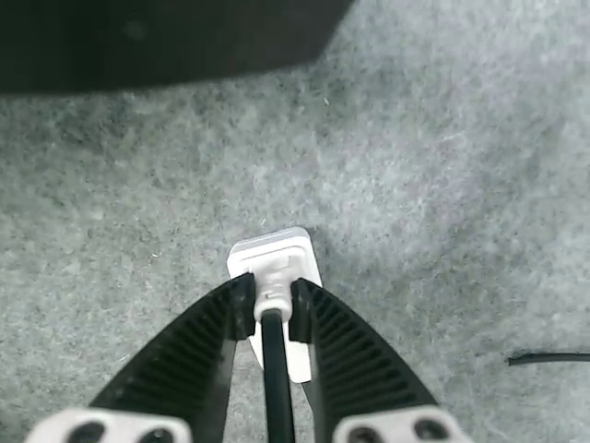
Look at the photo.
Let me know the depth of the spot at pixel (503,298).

157 mm

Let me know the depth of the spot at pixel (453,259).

150 mm

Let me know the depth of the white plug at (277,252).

136 mm

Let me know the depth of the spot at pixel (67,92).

123 mm

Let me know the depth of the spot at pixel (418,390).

84 mm

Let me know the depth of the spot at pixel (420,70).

124 mm

